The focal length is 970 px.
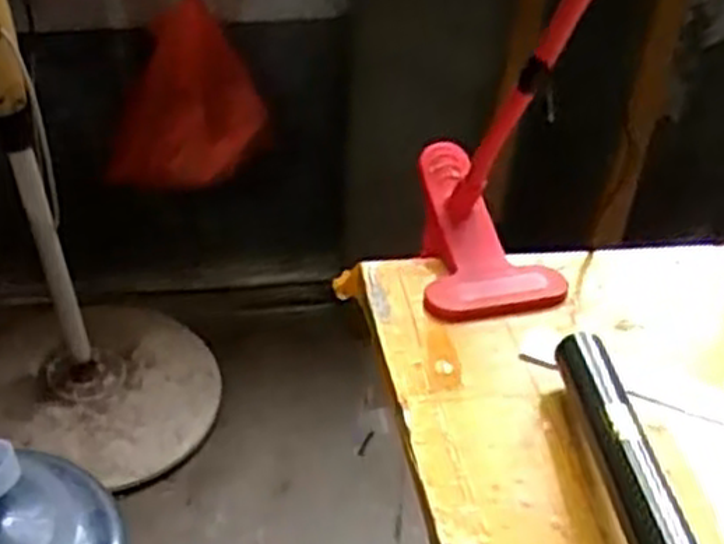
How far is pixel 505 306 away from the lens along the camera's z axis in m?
0.497

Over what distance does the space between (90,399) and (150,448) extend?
0.113 m

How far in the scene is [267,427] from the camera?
1.397m

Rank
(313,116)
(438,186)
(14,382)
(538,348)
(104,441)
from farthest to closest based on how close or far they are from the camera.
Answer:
(313,116)
(14,382)
(104,441)
(438,186)
(538,348)

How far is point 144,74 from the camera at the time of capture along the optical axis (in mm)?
1297

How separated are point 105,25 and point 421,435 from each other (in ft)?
3.637

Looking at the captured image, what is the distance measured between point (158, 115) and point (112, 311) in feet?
1.116

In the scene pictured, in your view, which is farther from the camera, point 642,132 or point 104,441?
point 642,132

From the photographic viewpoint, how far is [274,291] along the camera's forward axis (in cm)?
158.4

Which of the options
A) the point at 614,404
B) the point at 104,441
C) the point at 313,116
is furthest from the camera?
the point at 313,116

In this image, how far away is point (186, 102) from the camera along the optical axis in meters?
1.312

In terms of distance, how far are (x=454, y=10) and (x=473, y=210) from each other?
998 millimetres

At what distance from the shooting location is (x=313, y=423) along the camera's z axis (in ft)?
4.636

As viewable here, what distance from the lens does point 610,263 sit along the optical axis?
53.6 cm

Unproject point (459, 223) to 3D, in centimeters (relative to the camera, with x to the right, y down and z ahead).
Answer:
(5.0, -2.5, 52.9)

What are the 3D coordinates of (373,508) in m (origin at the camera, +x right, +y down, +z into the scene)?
(0.015, 0.316, 1.286)

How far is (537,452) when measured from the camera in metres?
0.421

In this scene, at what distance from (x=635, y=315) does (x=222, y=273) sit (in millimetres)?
1141

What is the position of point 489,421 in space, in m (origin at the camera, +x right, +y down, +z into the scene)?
(0.055, 0.066, 0.433)

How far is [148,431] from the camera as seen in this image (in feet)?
4.232

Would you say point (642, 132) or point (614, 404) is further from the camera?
point (642, 132)

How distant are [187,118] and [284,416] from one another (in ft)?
1.484

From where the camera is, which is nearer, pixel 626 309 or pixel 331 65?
pixel 626 309
